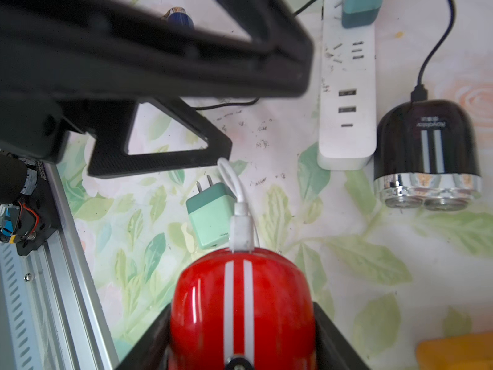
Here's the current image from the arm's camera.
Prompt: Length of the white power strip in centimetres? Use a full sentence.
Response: The maximum extent of the white power strip is roughly 11.3 cm.

